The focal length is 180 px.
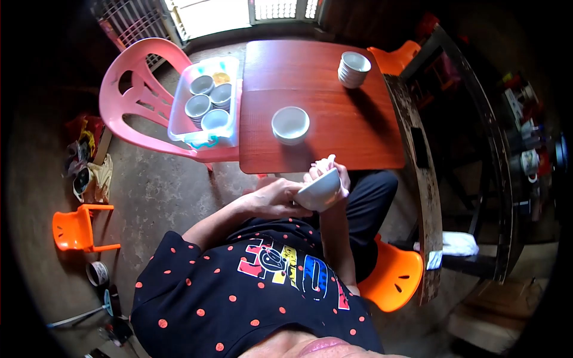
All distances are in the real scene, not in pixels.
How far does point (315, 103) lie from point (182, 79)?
0.504 meters

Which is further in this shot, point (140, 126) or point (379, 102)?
point (140, 126)

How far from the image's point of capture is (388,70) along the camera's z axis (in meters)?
1.022

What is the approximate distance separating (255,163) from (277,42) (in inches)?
21.87

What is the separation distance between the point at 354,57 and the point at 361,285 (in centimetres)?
95.2

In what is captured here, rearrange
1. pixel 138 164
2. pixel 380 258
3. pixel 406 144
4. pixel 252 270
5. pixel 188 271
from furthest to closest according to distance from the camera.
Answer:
pixel 138 164, pixel 380 258, pixel 406 144, pixel 252 270, pixel 188 271

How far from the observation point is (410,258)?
0.615m

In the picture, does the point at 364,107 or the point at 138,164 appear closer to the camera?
the point at 364,107

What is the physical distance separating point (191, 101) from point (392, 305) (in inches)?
43.89

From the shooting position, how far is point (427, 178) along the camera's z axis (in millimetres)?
603

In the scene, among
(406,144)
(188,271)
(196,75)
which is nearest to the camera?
(188,271)

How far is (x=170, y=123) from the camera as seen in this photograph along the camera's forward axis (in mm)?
495

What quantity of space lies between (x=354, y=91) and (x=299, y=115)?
0.307 m

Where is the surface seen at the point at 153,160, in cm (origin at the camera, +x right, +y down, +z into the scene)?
(-97.5, -13.1, 108.5)

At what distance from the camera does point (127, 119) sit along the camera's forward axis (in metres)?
1.099

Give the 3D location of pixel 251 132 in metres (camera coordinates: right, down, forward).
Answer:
(-0.112, -0.143, 0.566)

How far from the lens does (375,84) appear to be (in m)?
0.625

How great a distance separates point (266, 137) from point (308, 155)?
143mm

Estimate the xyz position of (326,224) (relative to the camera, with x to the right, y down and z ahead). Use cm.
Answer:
(8.3, 9.8, 37.3)

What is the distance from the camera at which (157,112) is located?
1.732 ft

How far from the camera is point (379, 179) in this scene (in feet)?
1.748

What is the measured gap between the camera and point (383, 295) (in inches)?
23.35

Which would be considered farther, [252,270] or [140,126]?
[140,126]
